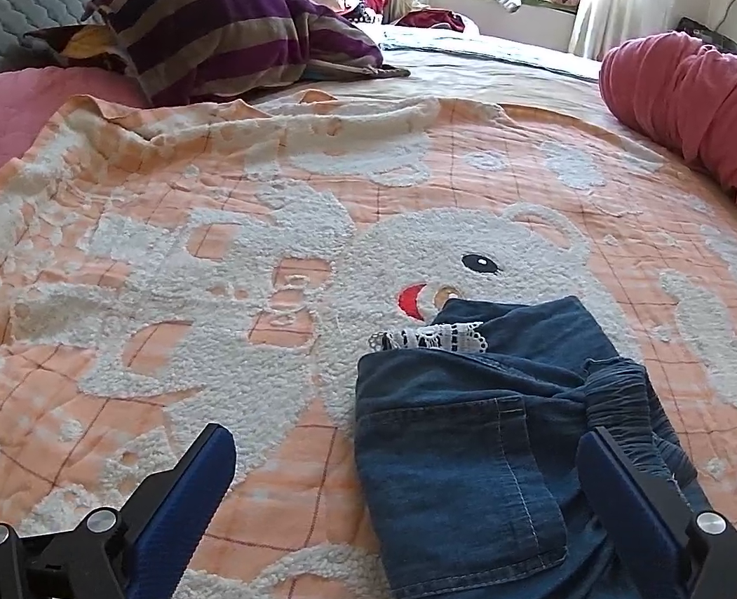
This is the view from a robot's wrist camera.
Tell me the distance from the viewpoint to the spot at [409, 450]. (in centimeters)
I'd estimate 20.4 centimeters.

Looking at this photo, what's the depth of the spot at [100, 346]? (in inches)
Roughly 11.1 inches.

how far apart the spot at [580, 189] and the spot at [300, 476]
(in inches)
19.2 inches

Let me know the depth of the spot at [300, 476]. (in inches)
Depth: 8.6 inches.

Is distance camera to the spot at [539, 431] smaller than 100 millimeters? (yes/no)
no

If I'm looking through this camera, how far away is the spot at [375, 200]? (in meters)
That's 0.445 meters.

